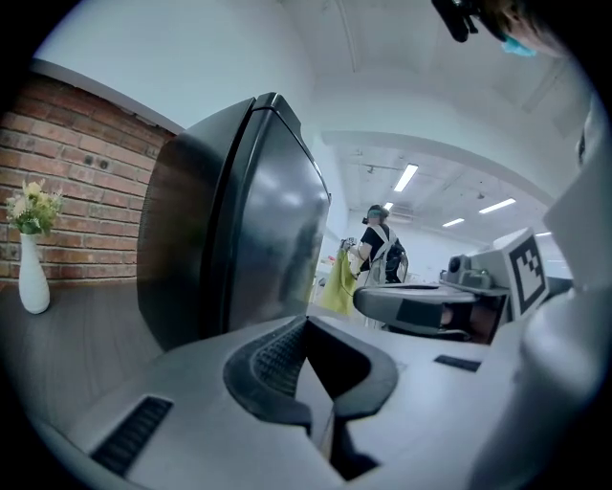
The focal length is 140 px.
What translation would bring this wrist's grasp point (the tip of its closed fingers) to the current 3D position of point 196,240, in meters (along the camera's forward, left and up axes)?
(0.030, 0.132, 0.057)

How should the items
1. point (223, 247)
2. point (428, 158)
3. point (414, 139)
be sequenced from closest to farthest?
point (223, 247)
point (414, 139)
point (428, 158)

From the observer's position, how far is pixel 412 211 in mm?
4767

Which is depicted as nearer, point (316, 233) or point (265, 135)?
point (265, 135)

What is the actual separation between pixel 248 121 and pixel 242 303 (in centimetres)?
21.9

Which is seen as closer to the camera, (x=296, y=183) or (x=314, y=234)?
(x=296, y=183)

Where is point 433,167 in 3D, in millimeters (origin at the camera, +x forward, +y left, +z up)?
(2396, -2844, 1709)

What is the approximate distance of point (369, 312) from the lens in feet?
0.38

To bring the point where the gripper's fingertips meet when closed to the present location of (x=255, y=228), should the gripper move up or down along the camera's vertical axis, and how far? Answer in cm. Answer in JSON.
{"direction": "up", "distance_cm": 7.2}

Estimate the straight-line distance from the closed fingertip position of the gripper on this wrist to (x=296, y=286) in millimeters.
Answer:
224

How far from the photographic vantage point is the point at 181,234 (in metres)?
0.15

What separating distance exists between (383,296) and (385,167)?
12.765 feet

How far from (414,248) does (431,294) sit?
6.19 metres

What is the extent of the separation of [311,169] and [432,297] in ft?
0.87

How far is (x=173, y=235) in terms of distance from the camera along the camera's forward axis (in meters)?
0.15

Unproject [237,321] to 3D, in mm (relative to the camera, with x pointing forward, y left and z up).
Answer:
(154, 83, -93)

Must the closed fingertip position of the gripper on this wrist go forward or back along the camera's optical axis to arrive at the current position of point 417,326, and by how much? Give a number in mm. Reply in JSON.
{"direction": "back", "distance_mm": 23}

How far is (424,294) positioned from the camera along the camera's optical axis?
9.2cm

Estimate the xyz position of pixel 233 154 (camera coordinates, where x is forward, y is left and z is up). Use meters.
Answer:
(0.134, 0.080, 0.098)

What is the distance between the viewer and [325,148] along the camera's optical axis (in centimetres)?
147.0

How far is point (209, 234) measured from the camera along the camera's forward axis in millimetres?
135

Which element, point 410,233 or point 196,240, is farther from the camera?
point 410,233

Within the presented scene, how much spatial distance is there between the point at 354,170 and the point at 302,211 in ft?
12.73

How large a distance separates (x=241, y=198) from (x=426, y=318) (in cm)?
19.3

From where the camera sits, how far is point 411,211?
4773 mm

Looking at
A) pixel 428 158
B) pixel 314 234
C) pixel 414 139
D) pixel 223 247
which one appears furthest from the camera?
pixel 428 158

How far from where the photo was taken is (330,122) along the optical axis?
118.7 centimetres
